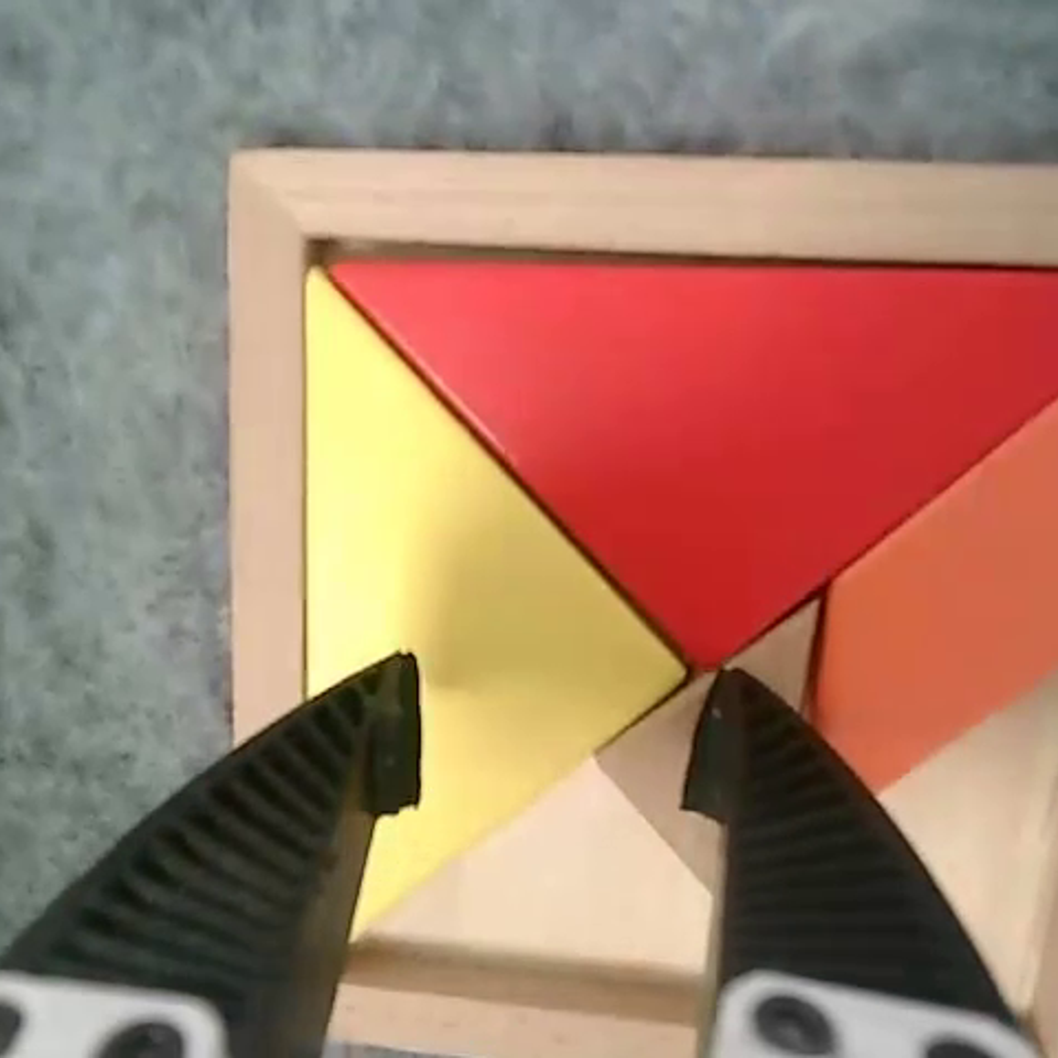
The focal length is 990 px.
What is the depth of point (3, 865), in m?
0.147
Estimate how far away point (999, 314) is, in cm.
10.7
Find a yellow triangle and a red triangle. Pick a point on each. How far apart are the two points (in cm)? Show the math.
Yellow triangle: at (437, 563), depth ≈ 12.3 cm
Red triangle: at (726, 428), depth ≈ 11.4 cm
Offset in the image plane ≈ 3.7 cm
Depth offset = 12.3 - 11.4 = 0.9 cm
Total distance = √(offset in the image plane² + depth offset²) = √(3.7² + 0.9²) = 3.8 cm
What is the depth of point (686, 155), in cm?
11.4
